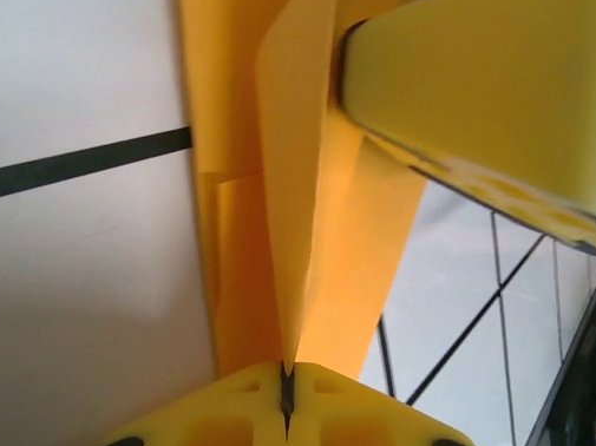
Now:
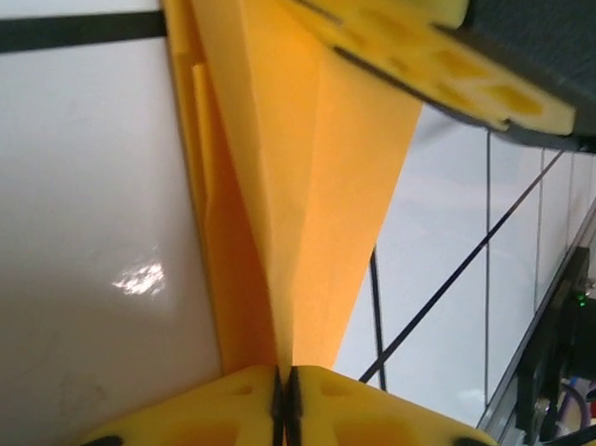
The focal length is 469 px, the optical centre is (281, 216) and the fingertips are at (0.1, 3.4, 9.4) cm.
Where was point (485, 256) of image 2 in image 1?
[500, 308]
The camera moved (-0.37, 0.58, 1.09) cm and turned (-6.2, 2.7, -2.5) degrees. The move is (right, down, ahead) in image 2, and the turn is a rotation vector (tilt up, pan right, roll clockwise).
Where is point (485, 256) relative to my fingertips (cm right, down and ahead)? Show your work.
Match in image 1: (500, 308)
Lens distortion: small
Corrected for the turn = (500, 308) rotated by (6.2, -2.7, 2.5) degrees = (467, 263)
Disparity in x = 467 - 485 = -18 px
Pixels from centre = 467 - 281 = 186 px
Depth = (focal length * move right - pixels from centre * move ahead) / disparity = (469 * (-0.37) - 186 * 1.09) / (-18) = (-173.53 - 202.74) / (-18) = -376.27 / (-18) = 20.9 cm
Right of the camera = (x - centre x) * depth / focal length = (485 - 281) * 20.9 / 469 = 9.1 cm
Down from the camera = (y - centre y) * depth / focal length = (256 - 216) * 20.9 / 469 = 1.8 cm
Offset = (right, down, depth) - fingertips = (9.1, 1.8, 20.9) - (0.1, 3.4, 9.4) = (9.0, -1.6, 11.5) cm
Between the fingers? no
